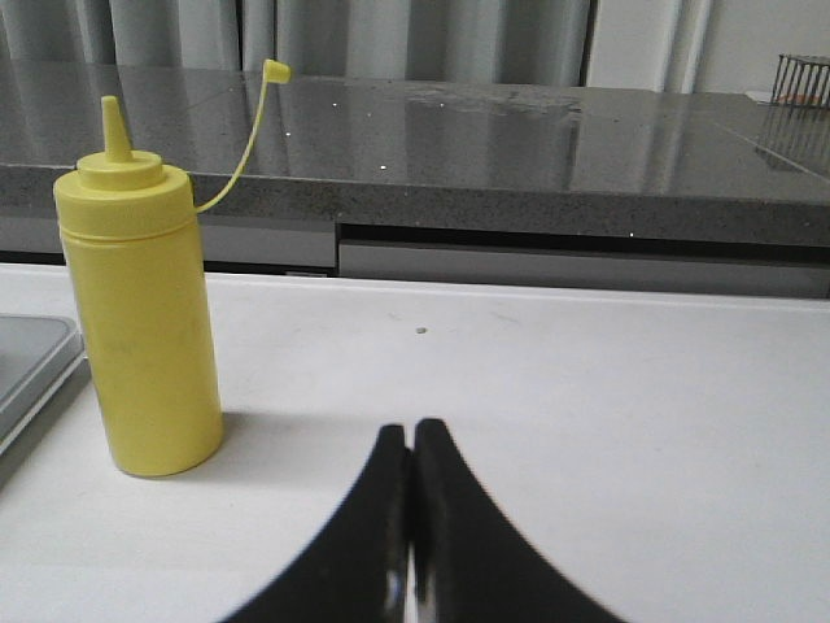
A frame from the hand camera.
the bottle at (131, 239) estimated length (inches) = 7.8
